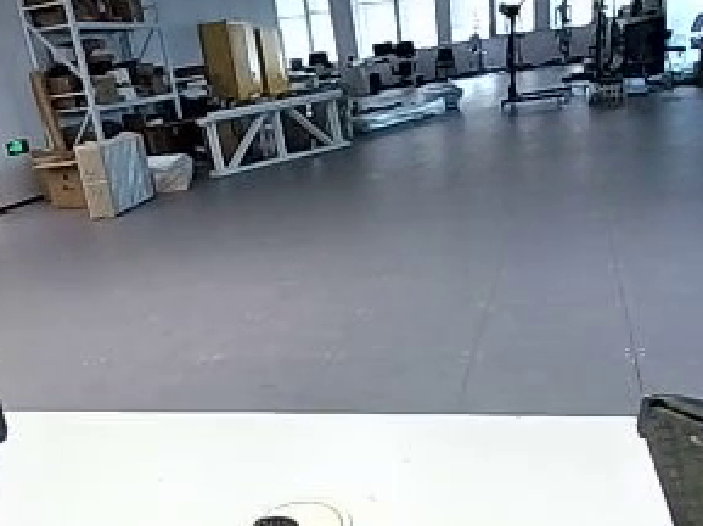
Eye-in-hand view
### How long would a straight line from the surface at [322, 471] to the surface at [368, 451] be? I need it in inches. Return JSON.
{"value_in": 1.3}

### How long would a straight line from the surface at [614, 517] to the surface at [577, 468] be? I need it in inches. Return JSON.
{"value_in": 1.8}

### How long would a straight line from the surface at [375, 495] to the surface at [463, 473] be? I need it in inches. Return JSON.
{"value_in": 2.0}

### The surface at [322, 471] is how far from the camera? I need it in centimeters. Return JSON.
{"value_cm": 42.0}

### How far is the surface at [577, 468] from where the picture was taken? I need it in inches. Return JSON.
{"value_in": 15.6}

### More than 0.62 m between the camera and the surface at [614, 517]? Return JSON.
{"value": false}

